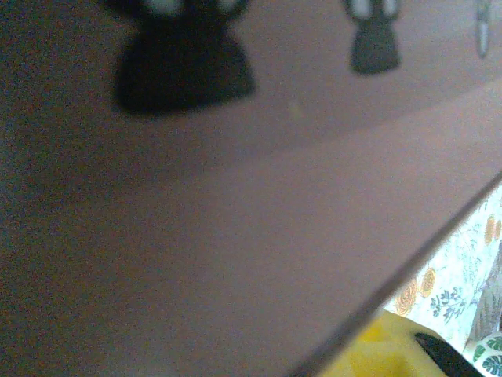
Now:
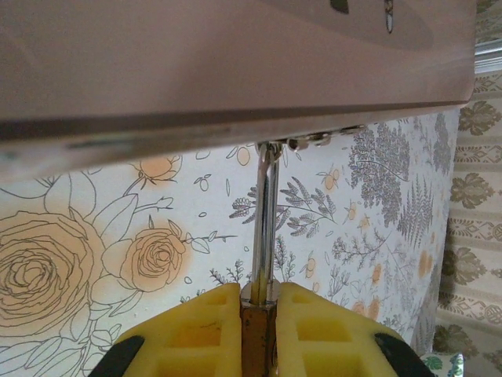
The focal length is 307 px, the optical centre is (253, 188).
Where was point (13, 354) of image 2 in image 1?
out of view
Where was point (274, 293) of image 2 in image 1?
on the gripper
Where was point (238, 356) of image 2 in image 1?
on the gripper
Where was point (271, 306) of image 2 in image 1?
on the gripper
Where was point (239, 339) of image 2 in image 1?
on the gripper
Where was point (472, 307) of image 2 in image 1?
out of view
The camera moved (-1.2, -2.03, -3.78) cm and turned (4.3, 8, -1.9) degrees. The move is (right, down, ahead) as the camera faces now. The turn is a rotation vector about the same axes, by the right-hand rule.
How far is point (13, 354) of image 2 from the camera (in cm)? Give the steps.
Same point in image 1: out of view, so can't triangulate
Estimated depth ≈ 9.1 cm
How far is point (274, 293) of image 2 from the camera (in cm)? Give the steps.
Same point in image 1: it moves with the camera, so can't triangulate
Estimated depth ≈ 8.3 cm
